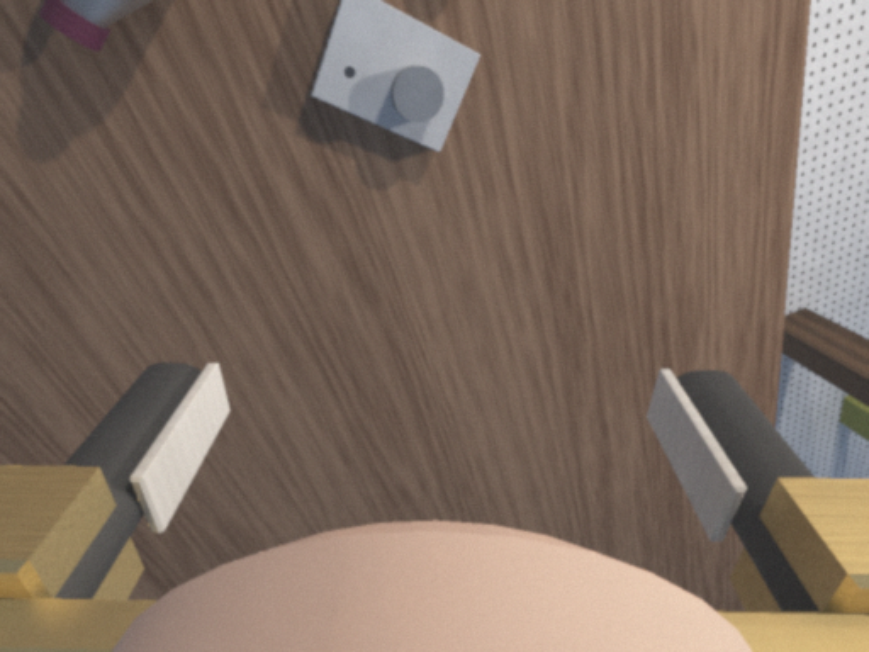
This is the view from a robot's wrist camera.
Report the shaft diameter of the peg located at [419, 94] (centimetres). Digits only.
3.4
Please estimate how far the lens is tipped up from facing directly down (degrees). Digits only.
31
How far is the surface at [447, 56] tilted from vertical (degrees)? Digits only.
90
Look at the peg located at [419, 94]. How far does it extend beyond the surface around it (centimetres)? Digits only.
1.3
